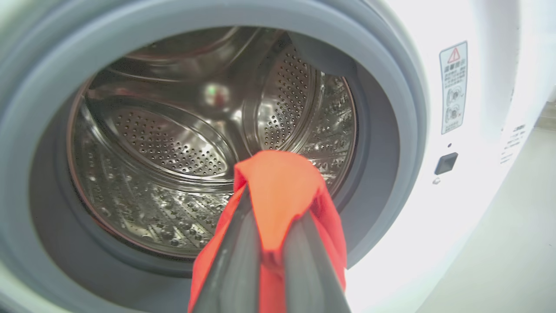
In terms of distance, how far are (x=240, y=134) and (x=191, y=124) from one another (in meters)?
0.124

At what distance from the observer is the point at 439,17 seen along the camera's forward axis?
0.140 meters

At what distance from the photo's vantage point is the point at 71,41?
0.094m

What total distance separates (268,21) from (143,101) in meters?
0.446

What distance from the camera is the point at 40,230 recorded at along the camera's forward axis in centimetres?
13.6

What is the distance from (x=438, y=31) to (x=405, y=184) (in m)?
0.138

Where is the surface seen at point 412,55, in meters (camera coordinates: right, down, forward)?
(0.097, -0.067, 0.149)

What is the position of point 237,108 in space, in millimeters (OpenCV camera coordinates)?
(-95, -104, 530)

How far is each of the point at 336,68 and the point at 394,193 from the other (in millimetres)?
140

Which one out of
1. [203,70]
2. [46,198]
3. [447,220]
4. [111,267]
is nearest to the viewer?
[46,198]

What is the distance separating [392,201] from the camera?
0.740 feet

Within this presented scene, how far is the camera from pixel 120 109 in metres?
0.455

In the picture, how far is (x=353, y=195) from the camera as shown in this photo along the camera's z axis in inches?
10.96

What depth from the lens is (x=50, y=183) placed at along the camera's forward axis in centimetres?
14.7

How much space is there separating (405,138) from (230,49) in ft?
1.321

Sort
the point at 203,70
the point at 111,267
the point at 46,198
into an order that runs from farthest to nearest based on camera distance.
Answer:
the point at 203,70 → the point at 111,267 → the point at 46,198

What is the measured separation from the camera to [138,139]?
500 mm

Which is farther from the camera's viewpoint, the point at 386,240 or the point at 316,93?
the point at 316,93

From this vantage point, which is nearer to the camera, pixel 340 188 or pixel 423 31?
pixel 423 31

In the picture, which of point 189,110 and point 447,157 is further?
point 189,110

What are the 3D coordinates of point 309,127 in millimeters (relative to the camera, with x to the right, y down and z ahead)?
(92, -64, 596)

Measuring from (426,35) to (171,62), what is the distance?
0.442 m

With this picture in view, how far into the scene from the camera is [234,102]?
0.521 meters
